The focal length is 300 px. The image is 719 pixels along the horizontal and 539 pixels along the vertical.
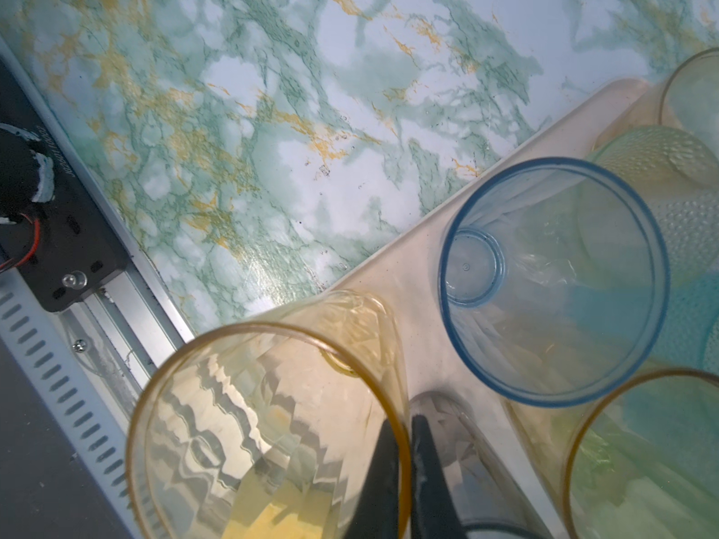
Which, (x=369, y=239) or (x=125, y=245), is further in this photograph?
(x=125, y=245)

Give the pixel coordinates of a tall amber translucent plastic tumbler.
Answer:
(271, 420)

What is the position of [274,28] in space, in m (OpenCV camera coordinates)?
(-0.067, -0.184, 0.252)

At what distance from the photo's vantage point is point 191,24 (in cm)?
26.0

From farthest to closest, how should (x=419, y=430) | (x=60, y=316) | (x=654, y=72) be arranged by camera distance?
(x=60, y=316)
(x=654, y=72)
(x=419, y=430)

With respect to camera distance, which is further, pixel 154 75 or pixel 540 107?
pixel 154 75

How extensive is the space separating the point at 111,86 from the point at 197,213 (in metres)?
0.117

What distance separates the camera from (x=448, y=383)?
243 millimetres

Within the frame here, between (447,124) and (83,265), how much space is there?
307 mm

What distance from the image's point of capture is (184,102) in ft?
0.863

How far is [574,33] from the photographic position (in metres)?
0.222

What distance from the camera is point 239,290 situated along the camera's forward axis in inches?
10.36

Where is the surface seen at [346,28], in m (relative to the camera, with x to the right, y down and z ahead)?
(-0.010, -0.184, 0.245)

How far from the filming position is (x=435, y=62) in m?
0.237

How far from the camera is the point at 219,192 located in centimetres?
26.2

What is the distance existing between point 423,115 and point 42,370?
0.364m

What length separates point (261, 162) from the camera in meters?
0.257

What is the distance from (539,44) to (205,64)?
272mm
